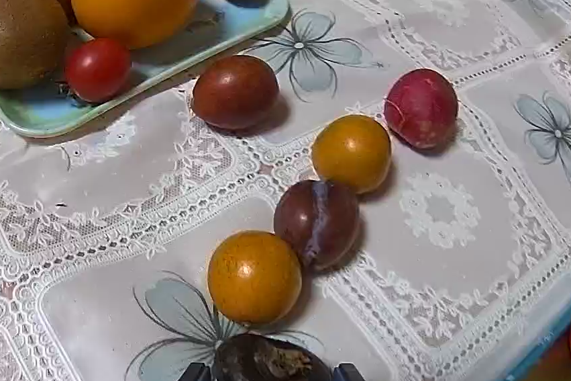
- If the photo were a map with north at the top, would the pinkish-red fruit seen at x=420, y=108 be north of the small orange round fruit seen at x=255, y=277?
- yes
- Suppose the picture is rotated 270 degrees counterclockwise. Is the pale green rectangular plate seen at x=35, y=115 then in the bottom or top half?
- top
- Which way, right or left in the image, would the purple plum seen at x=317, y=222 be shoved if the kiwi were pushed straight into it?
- right
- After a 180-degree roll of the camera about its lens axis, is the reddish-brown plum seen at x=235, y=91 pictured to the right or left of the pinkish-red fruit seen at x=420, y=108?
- right
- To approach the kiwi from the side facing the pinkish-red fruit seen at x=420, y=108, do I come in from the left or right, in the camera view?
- right
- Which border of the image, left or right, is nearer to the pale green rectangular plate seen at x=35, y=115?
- left
